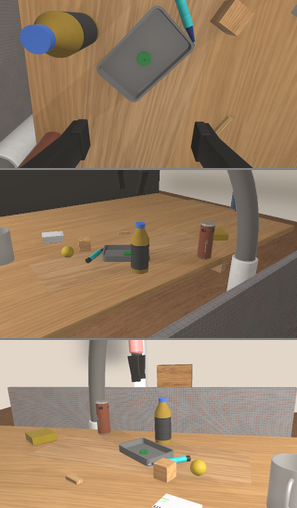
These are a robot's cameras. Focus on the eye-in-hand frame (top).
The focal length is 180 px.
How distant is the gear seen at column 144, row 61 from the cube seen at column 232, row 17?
Roughly 0.173 metres.
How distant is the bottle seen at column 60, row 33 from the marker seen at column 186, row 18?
Roughly 0.214 metres.
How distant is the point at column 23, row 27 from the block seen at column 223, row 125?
Roughly 0.466 metres.
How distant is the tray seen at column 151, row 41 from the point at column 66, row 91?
Roughly 0.208 metres.
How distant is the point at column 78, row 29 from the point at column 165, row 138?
Roughly 0.316 metres.
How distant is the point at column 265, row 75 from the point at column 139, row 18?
Roughly 0.295 metres.
